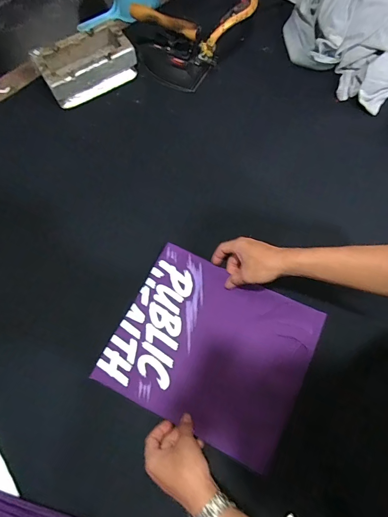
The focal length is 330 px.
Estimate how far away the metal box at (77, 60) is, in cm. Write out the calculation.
Edges: (45, 82), (132, 44)
True span ≈ 23.3 cm
Span in pixels = √((132 - 45)² + (82 - 44)²) = 95 px
Depth = focal length · true span / span in pixels = 330 · 23.3 / 95 = 80.9 cm
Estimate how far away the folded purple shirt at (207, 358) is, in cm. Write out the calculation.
Edges: (126, 311), (296, 396)
True span ≈ 33.5 cm
Span in pixels = √((296 - 126)² + (396 - 311)²) = 190 px
Depth = focal length · true span / span in pixels = 330 · 33.5 / 190 = 58.2 cm
